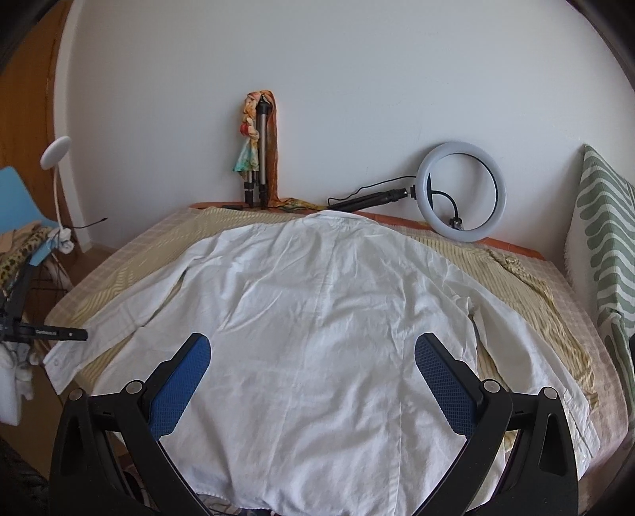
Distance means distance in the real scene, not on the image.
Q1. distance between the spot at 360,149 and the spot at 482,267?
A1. 38.7 cm

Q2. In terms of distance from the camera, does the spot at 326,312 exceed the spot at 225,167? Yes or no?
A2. no

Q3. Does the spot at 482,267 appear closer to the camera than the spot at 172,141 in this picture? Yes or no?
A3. yes

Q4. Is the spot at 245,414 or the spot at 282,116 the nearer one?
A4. the spot at 245,414

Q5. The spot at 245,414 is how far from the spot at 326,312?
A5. 16.0 cm

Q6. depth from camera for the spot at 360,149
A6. 54.1 cm

